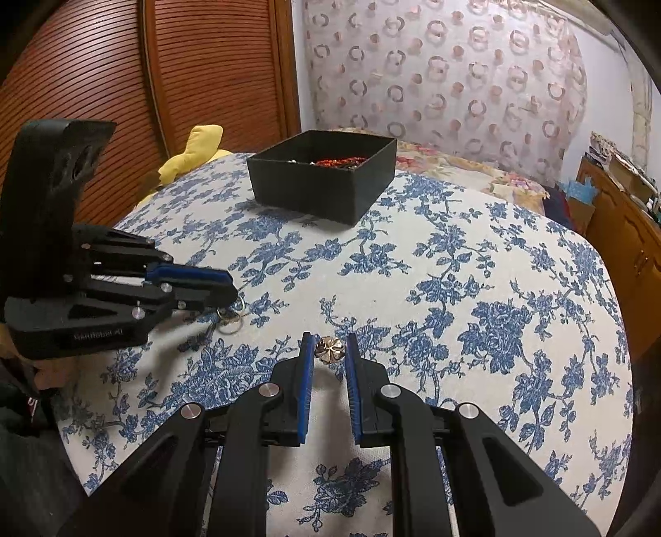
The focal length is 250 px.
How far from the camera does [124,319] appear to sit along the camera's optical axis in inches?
3.43

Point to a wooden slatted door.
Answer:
(123, 83)

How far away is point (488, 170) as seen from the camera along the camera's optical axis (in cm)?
104.2

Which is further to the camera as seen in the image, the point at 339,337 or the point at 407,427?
the point at 339,337

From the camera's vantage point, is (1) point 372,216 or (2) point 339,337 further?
(1) point 372,216

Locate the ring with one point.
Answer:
(229,320)

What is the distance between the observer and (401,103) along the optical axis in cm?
161.6

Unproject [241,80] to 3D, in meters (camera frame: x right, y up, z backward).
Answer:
(-0.401, 0.902, -0.847)

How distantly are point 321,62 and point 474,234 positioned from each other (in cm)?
230.1

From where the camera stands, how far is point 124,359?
0.145 metres

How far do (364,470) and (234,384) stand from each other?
0.090 m

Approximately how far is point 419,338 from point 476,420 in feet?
0.301

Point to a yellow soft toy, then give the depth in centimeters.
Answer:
(198,151), 59.0 centimeters

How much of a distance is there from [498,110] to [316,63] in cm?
154.8

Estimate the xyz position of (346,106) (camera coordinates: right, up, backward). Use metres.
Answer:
(0.148, 1.489, -1.834)

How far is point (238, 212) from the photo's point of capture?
10.80 inches

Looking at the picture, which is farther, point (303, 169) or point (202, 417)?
point (303, 169)

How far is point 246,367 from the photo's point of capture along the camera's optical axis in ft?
0.476

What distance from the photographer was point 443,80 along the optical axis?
1325 millimetres

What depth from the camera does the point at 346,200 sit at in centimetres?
22.0
